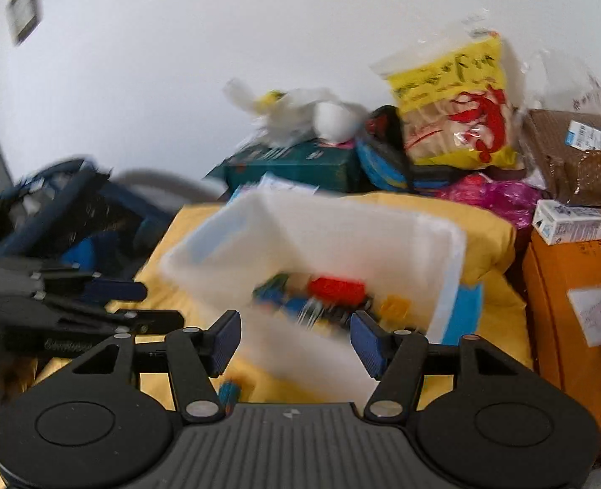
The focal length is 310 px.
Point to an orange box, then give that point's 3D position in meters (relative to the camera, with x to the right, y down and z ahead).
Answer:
(564,293), at (0.284, 0.052, 0.244)

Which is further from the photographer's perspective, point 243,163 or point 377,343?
point 243,163

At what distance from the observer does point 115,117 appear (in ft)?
2.834

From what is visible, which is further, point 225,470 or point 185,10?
point 185,10

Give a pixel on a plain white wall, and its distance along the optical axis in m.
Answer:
(173, 67), 0.705 m

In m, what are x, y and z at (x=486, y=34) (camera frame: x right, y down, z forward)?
(0.331, -0.373, 0.389)

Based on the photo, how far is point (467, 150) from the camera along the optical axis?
429 mm

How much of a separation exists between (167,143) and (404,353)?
3.230ft

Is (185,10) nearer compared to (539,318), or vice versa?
(539,318)

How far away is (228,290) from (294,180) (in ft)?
0.936

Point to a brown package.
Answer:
(581, 159)

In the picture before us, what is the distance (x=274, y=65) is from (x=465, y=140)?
460mm

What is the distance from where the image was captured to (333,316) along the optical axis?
1.205ft

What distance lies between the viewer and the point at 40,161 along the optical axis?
1.153m

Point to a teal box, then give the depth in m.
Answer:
(292, 163), 0.582 m

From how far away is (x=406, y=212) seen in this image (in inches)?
12.33

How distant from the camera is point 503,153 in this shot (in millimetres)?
393

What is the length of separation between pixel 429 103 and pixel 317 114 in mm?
223

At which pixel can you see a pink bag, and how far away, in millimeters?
(493,196), 425 millimeters

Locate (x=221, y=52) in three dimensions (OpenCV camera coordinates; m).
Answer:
(-0.195, -0.473, 0.652)

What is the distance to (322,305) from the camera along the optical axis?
0.383m

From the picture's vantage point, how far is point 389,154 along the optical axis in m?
0.496

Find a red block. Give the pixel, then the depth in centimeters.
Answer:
(336,290), 38.7 centimeters
